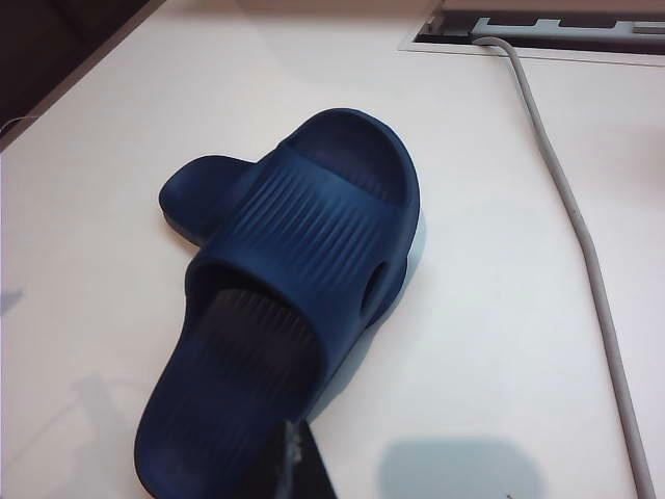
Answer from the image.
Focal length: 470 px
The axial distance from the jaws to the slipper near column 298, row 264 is 6.1 inches.
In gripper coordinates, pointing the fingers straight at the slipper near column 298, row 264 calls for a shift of 0.6 inches to the left and 2.5 inches down.
